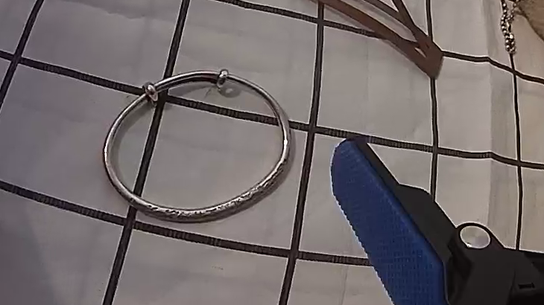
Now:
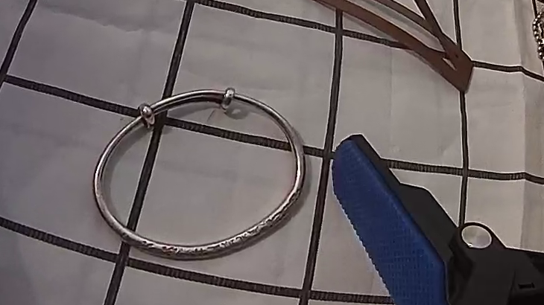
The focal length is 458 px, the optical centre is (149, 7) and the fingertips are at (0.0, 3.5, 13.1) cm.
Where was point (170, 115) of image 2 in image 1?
[170, 93]
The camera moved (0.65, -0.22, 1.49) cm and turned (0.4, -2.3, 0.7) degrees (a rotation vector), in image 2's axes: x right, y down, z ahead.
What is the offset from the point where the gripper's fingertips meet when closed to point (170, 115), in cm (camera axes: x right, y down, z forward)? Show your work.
In image 1: (170, 93)
Lens distortion: small
Without the rotation = (170, 93) rotated by (-0.4, 2.3, -0.7) degrees = (190, 96)
Parallax in x = 190 - 170 = 20 px
Pixels from centre = 190 - 149 = 41 px
Depth = (focal length * move right - pixels from centre * move ahead) / parallax = (458 * 0.65 - 41 * 1.49) / 20 = (297.7 - 61.09) / 20 = 236.61 / 20 = 11.8 cm
Right of the camera = (x - centre x) * depth / focal length = (170 - 149) * 11.8 / 458 = 0.5 cm
Down from the camera = (y - centre y) * depth / focal length = (115 - 7) * 11.8 / 458 = 2.8 cm
From the fingertips = (right, down, depth) - fingertips = (0.5, 2.8, 11.8) - (0.0, 3.5, 13.1) = (0.5, -0.7, -1.3) cm
Between the fingers? yes
